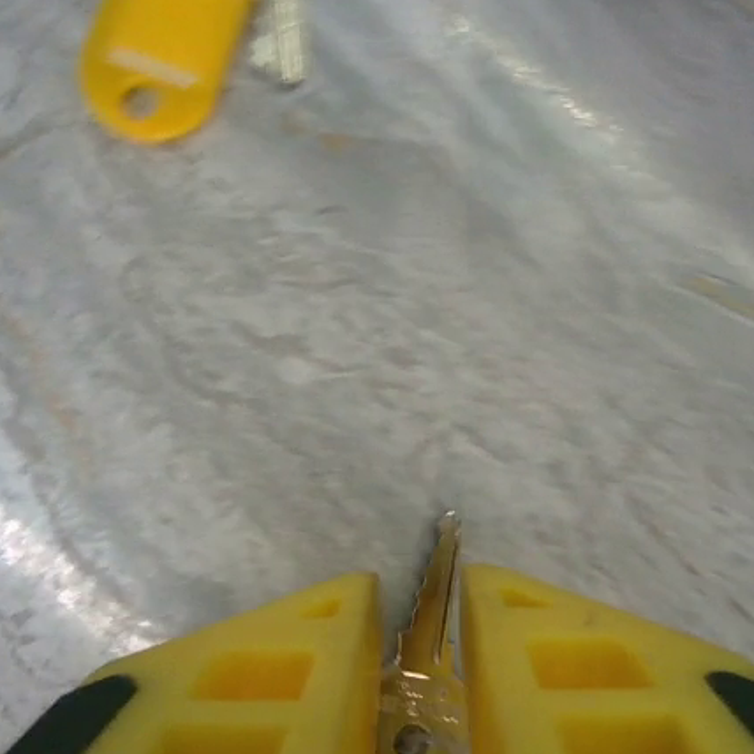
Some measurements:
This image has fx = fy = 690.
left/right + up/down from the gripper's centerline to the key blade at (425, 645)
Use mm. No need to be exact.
right: 1 and down: 16
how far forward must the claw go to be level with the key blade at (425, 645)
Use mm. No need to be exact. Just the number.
6
